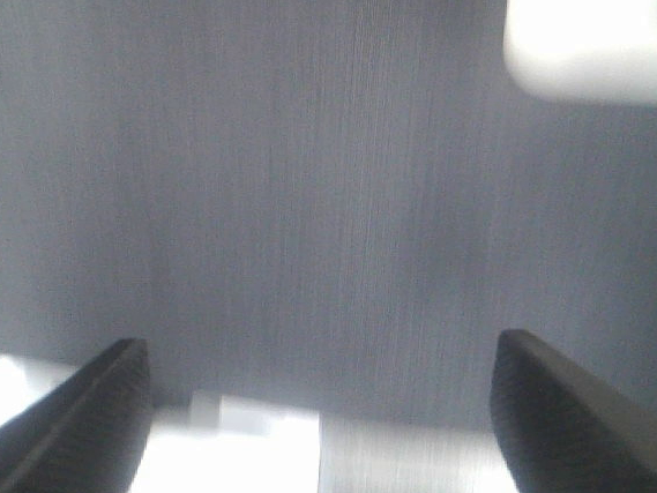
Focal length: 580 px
Operator: Next, the distance between pixel (208, 389) and pixel (139, 74). I need it in cm. Just the number.
Robot: 19.4
Operator: Give me the range from the camera to pixel (208, 389). I need it in cm. Just the number.
Robot: 36.0
Operator: Given 76 cm, is pixel (627, 176) nearer the camera than that? True or false?
Robot: true
Operator: Say whether pixel (311, 406) is located less than 28 cm from the camera that shot this. True or false?
Robot: false
Operator: Distance of pixel (418, 139) from the lens? I need it in cm. Just the number.
Robot: 32.8
Operator: how far is pixel (627, 176) from pixel (437, 336) in real life
I need it in cm. Just the number.
Robot: 13.8
